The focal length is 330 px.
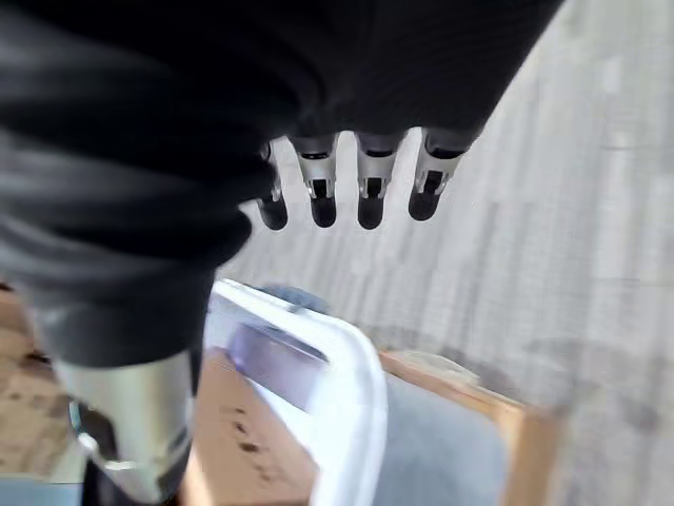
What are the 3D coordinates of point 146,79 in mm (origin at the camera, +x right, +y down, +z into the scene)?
(-22, -24, 42)

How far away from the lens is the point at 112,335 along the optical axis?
2.31 inches

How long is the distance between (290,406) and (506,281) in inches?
24.64

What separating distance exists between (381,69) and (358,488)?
0.632ft

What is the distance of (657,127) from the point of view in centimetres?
61.1

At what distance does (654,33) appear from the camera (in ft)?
2.167

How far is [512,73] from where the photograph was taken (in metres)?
0.071

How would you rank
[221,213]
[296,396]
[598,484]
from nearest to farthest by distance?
[221,213]
[296,396]
[598,484]

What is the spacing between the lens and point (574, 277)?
2.099ft

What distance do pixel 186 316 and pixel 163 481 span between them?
52 millimetres

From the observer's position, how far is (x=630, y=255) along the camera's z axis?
1.914 ft

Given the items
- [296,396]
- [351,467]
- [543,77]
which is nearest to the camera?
[351,467]

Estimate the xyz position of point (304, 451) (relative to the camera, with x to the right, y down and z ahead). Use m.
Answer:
(-0.013, 0.140, 0.257)

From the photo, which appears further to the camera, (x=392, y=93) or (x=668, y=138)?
(x=668, y=138)

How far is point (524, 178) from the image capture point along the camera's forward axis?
2.563ft

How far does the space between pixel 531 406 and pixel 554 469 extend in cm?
11.4

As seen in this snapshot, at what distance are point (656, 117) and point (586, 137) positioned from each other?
4.48 inches

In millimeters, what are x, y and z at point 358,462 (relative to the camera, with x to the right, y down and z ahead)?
(20, 105, 181)

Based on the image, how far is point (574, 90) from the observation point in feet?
2.491

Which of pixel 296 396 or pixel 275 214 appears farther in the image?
pixel 296 396

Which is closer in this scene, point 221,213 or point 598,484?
point 221,213

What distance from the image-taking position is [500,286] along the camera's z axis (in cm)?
74.2

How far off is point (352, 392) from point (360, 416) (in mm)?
13
